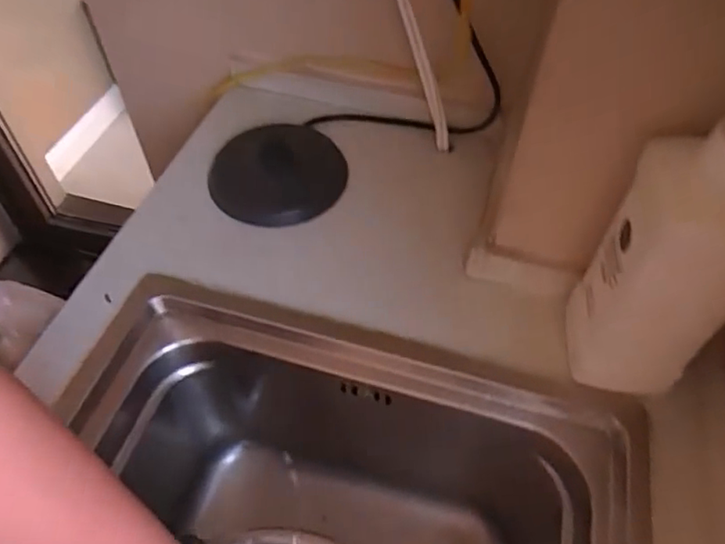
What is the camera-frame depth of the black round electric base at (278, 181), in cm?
59.8
